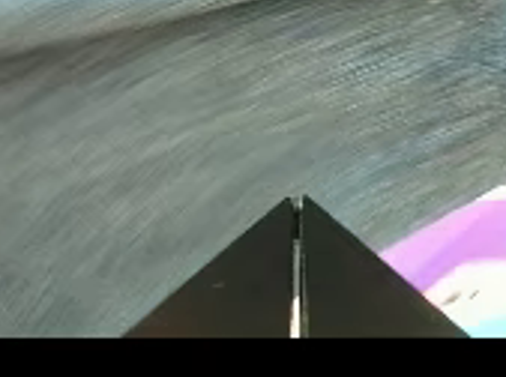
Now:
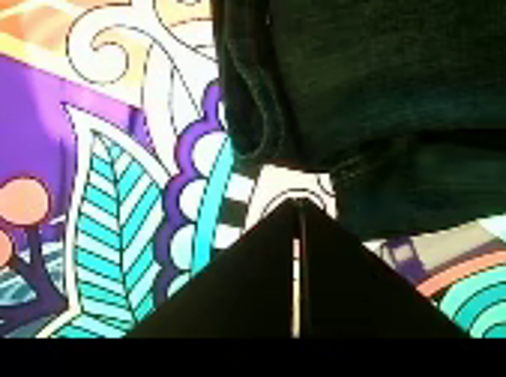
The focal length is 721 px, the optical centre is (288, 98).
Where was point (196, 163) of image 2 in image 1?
out of view
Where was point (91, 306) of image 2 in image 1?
out of view
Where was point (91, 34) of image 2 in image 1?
out of view
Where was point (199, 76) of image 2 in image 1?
out of view
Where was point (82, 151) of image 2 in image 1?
out of view
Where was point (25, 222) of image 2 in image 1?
out of view
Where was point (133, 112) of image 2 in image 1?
out of view
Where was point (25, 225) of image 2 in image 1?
out of view
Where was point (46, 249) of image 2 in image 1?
out of view
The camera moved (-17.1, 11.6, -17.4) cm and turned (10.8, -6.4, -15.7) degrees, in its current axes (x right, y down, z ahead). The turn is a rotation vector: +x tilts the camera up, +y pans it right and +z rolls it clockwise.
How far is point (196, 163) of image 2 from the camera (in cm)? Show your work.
In image 1: out of view, so can't triangulate
Depth by eye ≈ 46.8 cm
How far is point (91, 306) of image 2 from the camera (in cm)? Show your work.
In image 1: out of view, so can't triangulate
Depth by eye ≈ 46.4 cm
